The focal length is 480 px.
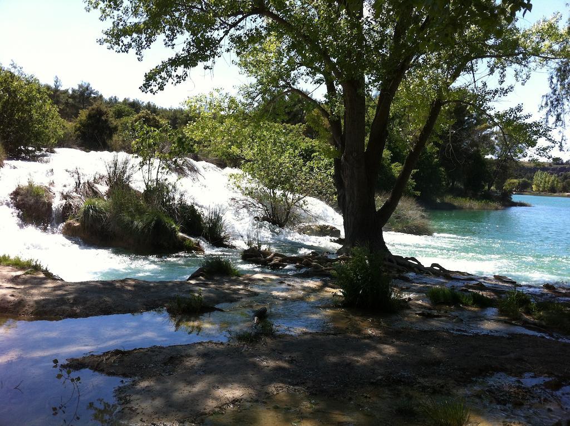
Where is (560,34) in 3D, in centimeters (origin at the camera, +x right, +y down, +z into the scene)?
(767, -495, 1324)

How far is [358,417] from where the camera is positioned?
388cm

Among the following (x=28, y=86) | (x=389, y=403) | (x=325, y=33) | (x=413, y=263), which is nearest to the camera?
(x=389, y=403)

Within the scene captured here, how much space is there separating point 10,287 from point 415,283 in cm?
803

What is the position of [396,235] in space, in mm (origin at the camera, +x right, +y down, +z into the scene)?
(5748, 1152, 24656)

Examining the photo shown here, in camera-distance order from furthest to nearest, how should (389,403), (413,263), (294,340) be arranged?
(413,263) → (294,340) → (389,403)

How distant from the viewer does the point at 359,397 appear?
4309 millimetres

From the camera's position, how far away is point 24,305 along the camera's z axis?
6.73 metres

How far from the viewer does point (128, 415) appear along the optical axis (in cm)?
383

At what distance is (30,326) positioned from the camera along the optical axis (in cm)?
609

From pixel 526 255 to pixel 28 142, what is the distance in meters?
21.3

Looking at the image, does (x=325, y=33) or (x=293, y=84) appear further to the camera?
(x=293, y=84)

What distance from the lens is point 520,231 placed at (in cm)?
2966

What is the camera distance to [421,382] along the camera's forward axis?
469 centimetres

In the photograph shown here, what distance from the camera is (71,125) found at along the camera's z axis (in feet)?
94.3

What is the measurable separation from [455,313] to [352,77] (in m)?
6.30

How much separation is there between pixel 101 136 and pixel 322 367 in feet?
92.2

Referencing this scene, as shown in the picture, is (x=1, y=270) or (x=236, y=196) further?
(x=236, y=196)

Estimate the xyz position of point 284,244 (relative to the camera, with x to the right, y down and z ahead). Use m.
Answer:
(-0.01, 1.15, 17.64)

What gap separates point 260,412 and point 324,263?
8784mm

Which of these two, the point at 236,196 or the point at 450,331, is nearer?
the point at 450,331

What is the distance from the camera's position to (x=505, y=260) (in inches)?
723

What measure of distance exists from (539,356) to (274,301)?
4.07 m
